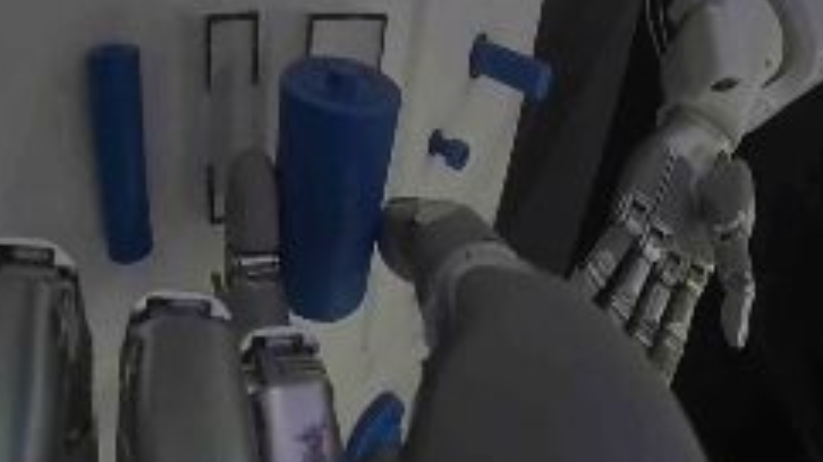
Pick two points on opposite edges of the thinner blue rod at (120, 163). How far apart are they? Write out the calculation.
True size ~ 5.2 cm
Edge pixels: (112, 45), (127, 261)
Size in pixels = sqrt((127 - 112)**2 + (261 - 45)**2) = 217 px
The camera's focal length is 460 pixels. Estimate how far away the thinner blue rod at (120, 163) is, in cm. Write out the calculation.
Depth = focal length * true size / size in pixels = 460 * 5.2 / 217 = 11.0 cm
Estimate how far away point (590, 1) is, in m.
0.373
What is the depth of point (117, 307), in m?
0.146
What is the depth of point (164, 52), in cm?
12.2
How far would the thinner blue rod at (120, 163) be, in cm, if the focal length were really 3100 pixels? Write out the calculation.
Depth = focal length * true size / size in pixels = 3100 * 5.2 / 217 = 74.3 cm
